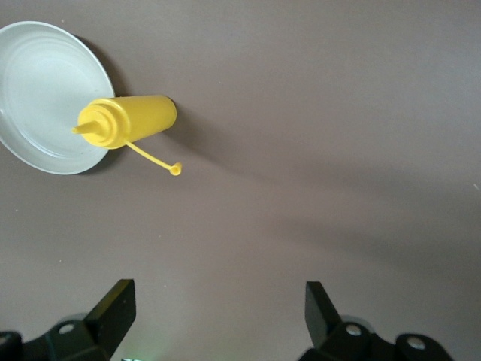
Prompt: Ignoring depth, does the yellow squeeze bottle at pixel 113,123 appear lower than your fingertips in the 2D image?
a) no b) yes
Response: a

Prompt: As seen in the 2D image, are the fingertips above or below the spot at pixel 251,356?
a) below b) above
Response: b

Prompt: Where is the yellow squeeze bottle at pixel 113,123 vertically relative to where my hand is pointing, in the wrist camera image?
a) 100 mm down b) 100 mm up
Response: b

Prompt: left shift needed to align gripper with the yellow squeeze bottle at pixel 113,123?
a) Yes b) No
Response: a

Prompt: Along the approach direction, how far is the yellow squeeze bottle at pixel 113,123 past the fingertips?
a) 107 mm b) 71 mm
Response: a

